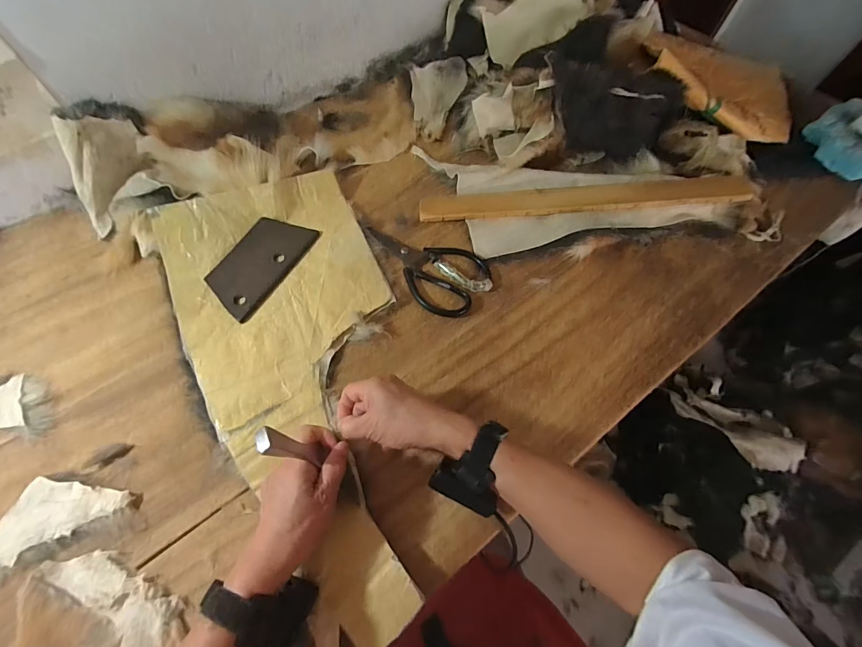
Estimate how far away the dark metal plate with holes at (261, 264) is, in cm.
57.5
